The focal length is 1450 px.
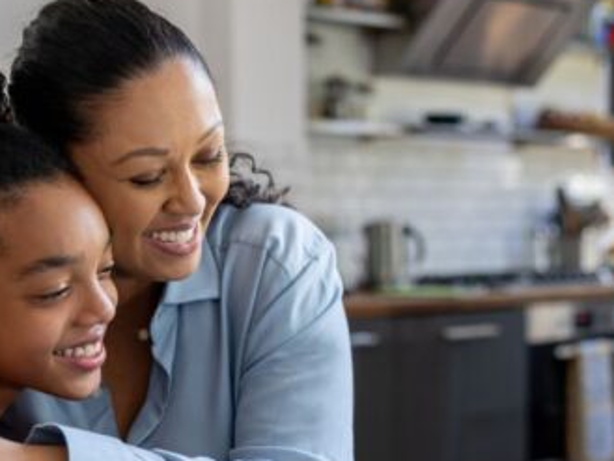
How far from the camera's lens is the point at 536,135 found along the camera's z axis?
253 inches

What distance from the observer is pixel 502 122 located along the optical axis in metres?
6.37

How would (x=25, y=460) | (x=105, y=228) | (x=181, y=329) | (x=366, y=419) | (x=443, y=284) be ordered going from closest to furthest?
1. (x=25, y=460)
2. (x=105, y=228)
3. (x=181, y=329)
4. (x=366, y=419)
5. (x=443, y=284)

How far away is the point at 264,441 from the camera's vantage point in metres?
1.50

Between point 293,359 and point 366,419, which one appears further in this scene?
point 366,419

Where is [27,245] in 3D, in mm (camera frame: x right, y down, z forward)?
(-258, 14, 1344)

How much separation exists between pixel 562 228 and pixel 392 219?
3.28 feet

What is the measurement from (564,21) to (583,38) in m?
0.45

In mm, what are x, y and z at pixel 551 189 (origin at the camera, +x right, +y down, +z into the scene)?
(1141, -191, 6794)

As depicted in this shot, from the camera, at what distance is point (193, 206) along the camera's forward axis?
155 centimetres

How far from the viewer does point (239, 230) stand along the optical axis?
1.70 metres

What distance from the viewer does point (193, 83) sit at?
1.58 meters

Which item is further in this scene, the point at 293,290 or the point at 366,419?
the point at 366,419

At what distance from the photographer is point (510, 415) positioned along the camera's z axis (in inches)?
206

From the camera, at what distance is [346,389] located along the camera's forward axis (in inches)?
62.1

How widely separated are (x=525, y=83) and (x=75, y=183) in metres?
5.22

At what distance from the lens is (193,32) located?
192 inches

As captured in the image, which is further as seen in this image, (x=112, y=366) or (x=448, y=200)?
(x=448, y=200)

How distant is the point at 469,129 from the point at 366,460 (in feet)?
6.02

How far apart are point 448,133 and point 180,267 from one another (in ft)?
14.9

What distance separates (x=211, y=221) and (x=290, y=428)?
12.8 inches

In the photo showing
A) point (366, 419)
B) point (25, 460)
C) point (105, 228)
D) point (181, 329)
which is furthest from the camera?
point (366, 419)

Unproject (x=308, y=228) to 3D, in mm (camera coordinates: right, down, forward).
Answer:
(2, -2, 1733)
